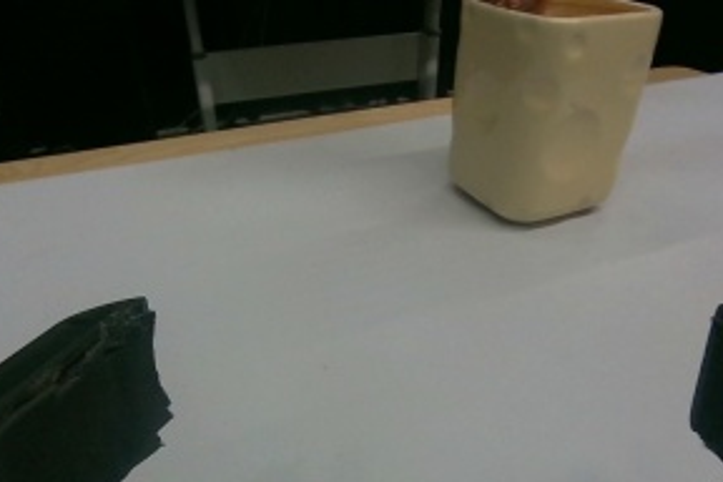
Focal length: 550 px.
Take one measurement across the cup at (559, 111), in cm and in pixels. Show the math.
Physical size ≈ 10.0 cm
Opposite edges: (452, 101), (634, 118)
Size in pixels = √((634 − 452)² + (118 − 101)²) = 183 px
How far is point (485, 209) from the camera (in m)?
0.336
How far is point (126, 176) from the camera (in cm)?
36.8
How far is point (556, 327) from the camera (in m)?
0.247
